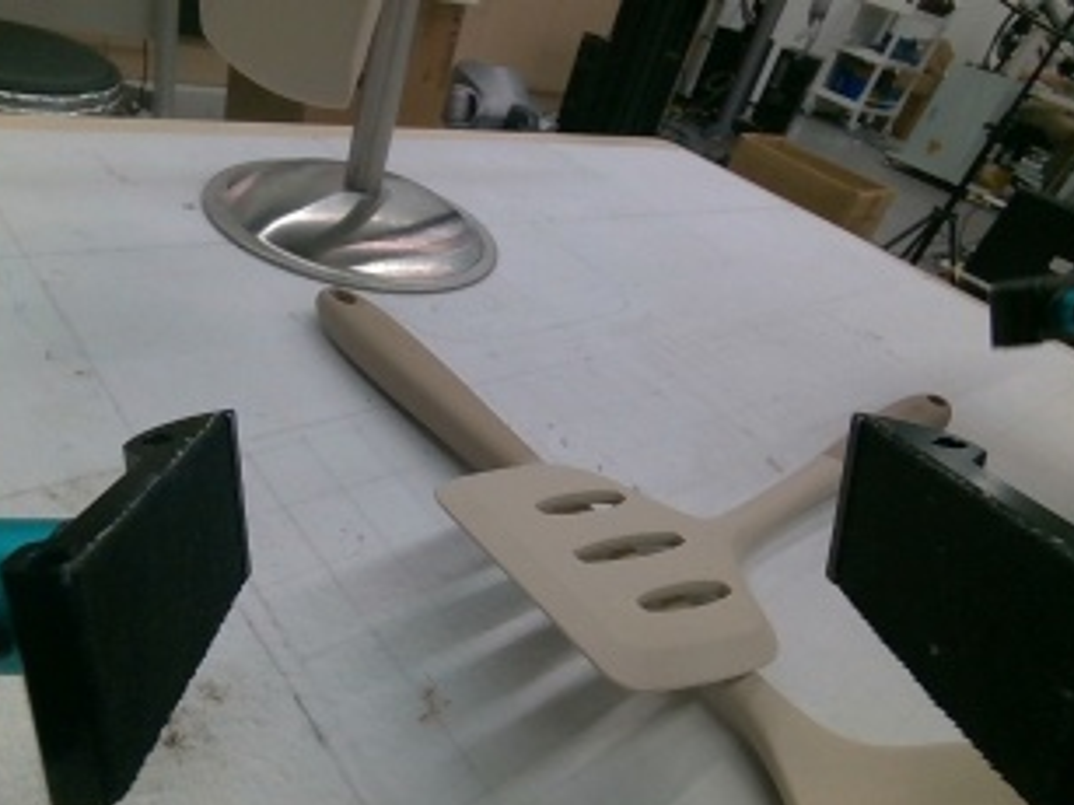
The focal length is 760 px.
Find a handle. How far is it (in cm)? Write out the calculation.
Position in the image: (369, 337)
Edges: (404, 405), (443, 360)
Size in the image = √((443 − 404)² + (405 − 360)²) = 60 px
True size ≈ 2.1 cm
Distance = focal length × true size / size in the image = 760 × 2.1 / 60 = 26.6 cm
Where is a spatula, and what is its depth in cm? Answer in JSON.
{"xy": [620, 565], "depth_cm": 18.2}
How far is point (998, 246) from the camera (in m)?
2.630
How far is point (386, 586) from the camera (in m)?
0.205
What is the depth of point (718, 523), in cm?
26.4
